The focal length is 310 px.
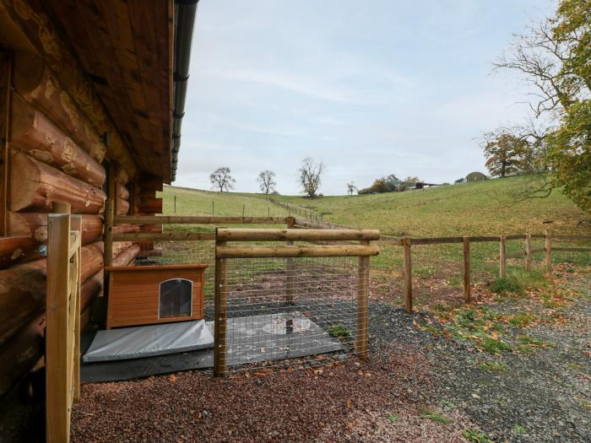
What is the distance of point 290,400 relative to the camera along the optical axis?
2.79m

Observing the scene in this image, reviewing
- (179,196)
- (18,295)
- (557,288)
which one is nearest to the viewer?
(18,295)

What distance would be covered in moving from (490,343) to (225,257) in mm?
3900

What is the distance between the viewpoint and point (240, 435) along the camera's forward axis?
231cm

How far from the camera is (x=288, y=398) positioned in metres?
2.81

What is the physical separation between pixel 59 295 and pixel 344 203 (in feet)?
149

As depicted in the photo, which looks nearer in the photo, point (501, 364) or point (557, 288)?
point (501, 364)

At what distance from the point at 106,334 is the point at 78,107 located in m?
2.80

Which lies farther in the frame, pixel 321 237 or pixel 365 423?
pixel 321 237

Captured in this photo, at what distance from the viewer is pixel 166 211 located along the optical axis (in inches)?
979

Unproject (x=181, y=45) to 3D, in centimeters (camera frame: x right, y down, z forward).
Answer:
(-93, -143, 249)

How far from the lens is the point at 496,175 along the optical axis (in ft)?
167

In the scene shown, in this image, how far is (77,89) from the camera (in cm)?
314

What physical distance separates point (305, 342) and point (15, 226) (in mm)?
3181

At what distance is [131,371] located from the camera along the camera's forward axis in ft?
10.4

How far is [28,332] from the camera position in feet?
8.20

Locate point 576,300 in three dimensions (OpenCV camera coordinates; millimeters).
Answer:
(5990, 1693, 6512)

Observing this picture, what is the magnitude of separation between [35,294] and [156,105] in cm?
239

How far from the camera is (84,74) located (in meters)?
3.24

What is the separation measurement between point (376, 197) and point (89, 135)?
49.0 meters

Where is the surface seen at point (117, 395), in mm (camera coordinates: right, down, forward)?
(-1578, 1544, 2709)

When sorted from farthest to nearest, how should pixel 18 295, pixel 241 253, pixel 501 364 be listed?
pixel 501 364 > pixel 241 253 > pixel 18 295

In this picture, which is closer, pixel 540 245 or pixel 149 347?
pixel 149 347
